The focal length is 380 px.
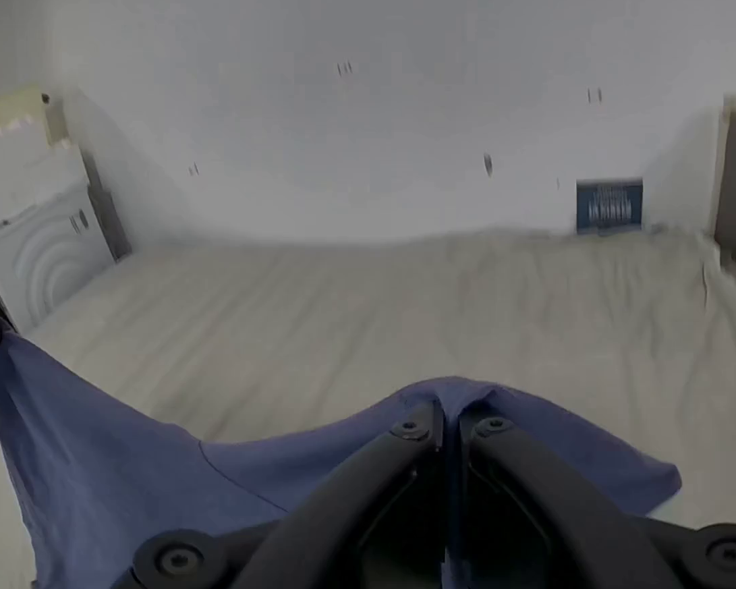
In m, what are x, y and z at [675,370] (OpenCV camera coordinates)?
(0.425, 0.128, 0.420)

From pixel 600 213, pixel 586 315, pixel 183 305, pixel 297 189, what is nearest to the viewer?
pixel 586 315

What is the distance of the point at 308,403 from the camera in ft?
1.965

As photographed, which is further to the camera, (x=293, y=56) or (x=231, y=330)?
(x=293, y=56)

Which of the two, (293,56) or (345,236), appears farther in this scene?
(345,236)

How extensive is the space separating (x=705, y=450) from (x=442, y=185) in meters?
0.825

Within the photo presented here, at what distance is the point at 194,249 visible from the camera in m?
1.308

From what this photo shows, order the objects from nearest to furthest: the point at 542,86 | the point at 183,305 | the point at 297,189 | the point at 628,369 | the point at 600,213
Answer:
1. the point at 628,369
2. the point at 542,86
3. the point at 600,213
4. the point at 183,305
5. the point at 297,189

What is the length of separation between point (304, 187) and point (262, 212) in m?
0.195

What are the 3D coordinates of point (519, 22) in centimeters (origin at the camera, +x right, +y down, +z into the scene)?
(31.2, -60.2, 65.4)

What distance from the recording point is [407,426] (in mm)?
96

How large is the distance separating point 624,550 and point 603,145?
94.9 cm

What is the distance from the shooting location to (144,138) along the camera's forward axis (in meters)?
1.241

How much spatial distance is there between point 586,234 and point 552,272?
0.232m

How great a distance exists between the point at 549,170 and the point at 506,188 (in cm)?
11.9

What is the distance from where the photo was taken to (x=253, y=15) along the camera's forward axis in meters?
0.851

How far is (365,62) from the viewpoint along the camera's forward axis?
32.83 inches

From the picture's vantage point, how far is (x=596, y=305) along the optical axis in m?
0.597

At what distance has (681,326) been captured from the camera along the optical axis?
0.473m

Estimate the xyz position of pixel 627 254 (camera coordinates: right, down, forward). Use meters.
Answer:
(0.554, -0.074, 0.693)

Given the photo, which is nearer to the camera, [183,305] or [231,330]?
[231,330]

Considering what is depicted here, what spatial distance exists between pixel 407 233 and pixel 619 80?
68.8cm

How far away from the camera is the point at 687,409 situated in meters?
0.367
